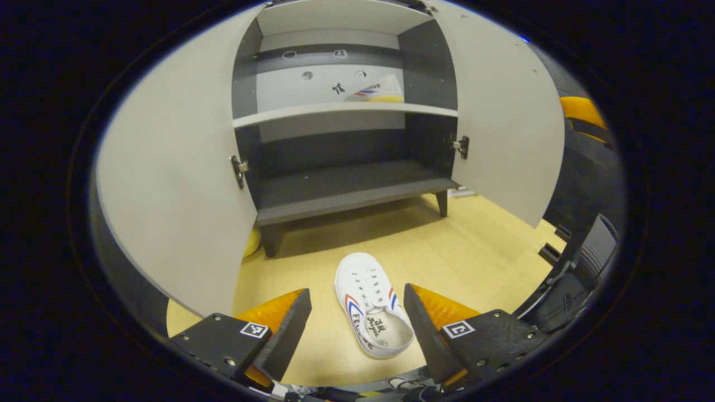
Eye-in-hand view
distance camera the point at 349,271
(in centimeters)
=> 27.2
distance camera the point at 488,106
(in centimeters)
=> 24.2
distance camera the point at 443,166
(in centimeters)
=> 42.8
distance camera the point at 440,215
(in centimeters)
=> 46.7
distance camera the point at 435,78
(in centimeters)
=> 34.9
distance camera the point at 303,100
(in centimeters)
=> 43.1
